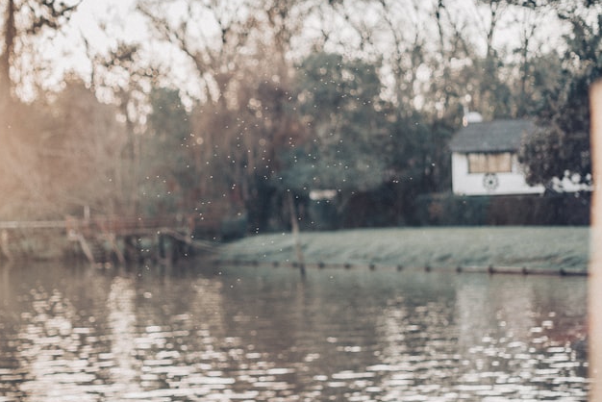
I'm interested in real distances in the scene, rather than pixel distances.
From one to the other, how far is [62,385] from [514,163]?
5385 cm

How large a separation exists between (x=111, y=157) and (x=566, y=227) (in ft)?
75.0

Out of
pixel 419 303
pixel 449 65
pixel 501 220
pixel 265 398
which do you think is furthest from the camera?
pixel 449 65

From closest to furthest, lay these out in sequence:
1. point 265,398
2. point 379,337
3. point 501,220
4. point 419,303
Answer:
point 265,398 → point 379,337 → point 419,303 → point 501,220

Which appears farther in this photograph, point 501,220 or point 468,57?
point 468,57

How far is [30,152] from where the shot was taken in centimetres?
6219

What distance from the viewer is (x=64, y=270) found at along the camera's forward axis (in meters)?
54.5

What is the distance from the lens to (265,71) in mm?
61234

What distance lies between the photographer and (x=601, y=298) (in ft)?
8.13

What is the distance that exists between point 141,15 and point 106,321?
1426 inches

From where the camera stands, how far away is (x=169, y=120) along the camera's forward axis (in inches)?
2397

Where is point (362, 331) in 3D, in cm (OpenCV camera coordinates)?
(131, 279, 2647)

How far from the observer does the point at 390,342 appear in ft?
79.7

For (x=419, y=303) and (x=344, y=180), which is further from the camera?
(x=344, y=180)

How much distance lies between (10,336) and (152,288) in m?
14.1

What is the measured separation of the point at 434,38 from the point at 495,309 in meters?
39.1

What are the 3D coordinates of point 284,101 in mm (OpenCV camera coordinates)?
(-837, -4951, 61273)

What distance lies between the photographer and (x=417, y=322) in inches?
1097

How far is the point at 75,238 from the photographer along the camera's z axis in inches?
2300

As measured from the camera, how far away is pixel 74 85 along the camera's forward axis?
62.3m

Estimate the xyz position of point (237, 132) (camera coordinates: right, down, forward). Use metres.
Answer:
(-3.16, -3.40, 60.95)

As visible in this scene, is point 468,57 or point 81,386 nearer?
point 81,386

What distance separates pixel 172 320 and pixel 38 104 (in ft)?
127
